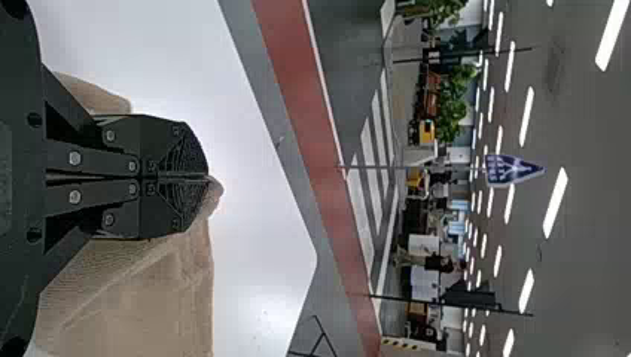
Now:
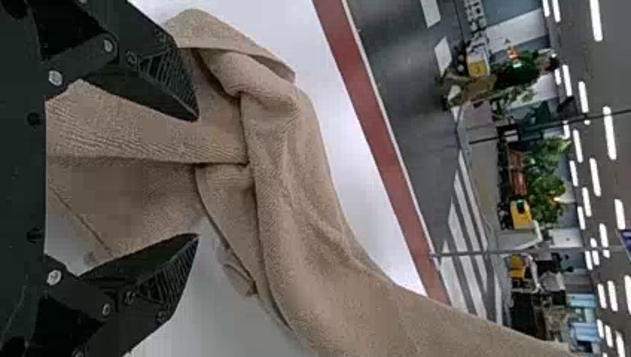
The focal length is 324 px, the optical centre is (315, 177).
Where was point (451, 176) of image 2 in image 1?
[371, 95]
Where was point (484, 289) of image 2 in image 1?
[384, 196]
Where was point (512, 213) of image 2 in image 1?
[420, 131]
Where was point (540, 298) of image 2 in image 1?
[428, 203]
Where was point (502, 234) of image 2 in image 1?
[408, 149]
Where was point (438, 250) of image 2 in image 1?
[347, 162]
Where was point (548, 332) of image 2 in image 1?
[427, 228]
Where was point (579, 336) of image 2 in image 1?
[450, 231]
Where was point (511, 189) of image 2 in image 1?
[423, 109]
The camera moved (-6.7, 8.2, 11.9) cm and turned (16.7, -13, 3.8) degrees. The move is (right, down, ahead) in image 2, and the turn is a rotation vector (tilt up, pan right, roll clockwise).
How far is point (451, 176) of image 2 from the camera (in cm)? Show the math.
In image 1: (371, 95)
Lens distortion: small
Corrected for the turn = (371, 95) rotated by (-16.7, 13, -3.8) degrees = (446, 183)
Parallax in y = 183 - 176 = 7 px, too small to triangulate
Depth by eye ≈ 513.0 cm
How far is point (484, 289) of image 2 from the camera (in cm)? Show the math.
In image 1: (384, 196)
Lens distortion: small
Corrected for the turn = (384, 196) rotated by (-16.7, 13, -3.8) degrees = (479, 293)
Parallax in x = 479 - 484 = -5 px, too small to triangulate
Depth by eye ≈ 562.4 cm
